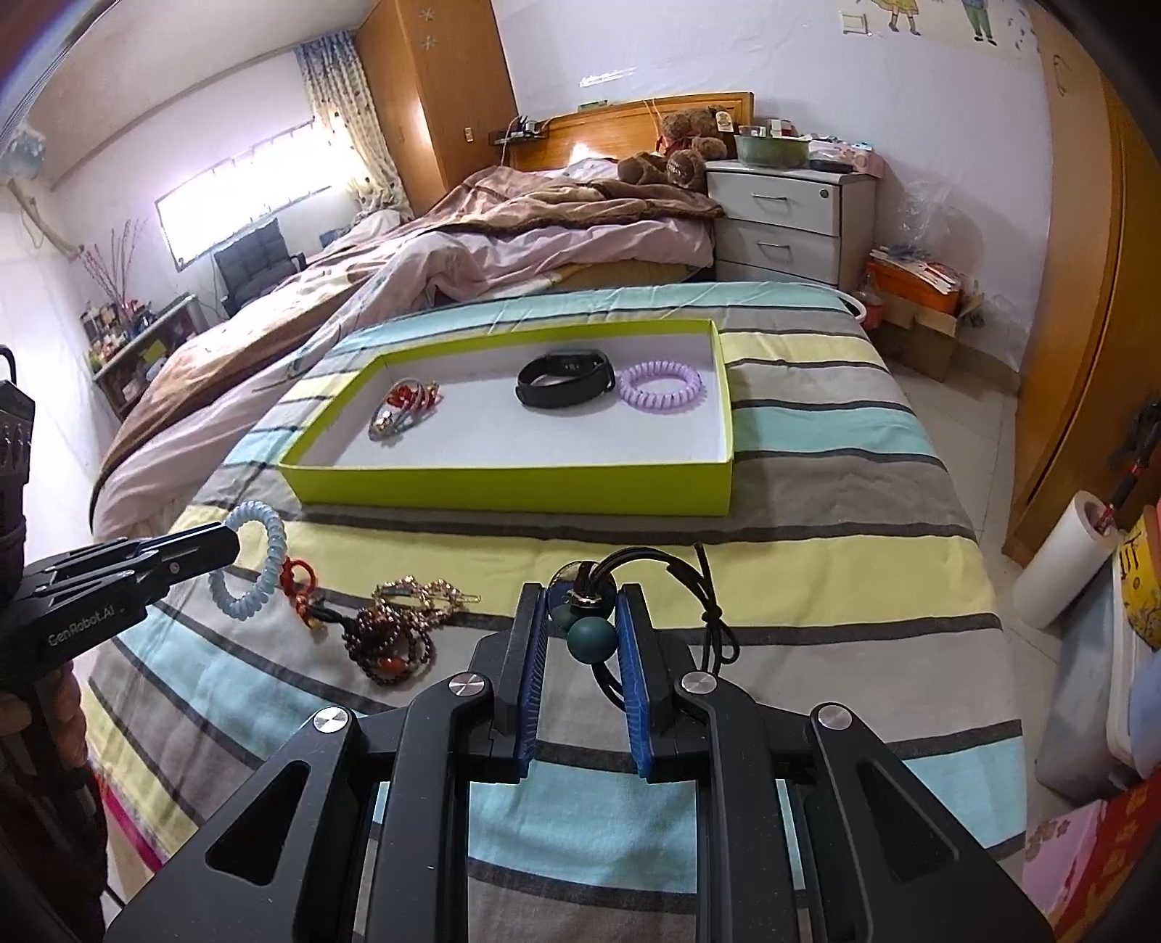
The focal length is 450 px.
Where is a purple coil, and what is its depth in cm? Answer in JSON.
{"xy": [646, 371], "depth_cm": 29.4}
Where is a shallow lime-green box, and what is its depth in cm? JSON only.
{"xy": [643, 469], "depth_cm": 18.8}
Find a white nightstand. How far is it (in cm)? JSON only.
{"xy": [792, 224], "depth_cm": 90.9}
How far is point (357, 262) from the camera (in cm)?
131.4
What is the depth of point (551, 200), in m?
1.18
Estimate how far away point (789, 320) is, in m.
0.33
